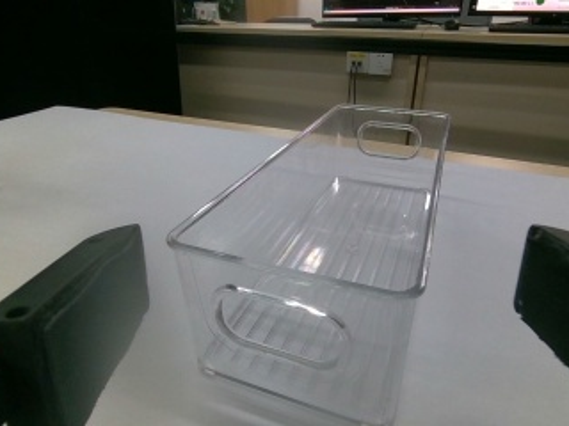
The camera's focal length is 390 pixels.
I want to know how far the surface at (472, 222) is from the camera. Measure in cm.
30.7 centimeters

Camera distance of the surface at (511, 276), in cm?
24.6 centimeters

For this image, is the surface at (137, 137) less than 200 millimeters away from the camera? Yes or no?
no

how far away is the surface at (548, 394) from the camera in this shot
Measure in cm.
17.1 centimeters

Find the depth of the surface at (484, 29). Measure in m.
1.388 meters

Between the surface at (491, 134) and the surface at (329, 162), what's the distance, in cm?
129.2 centimeters

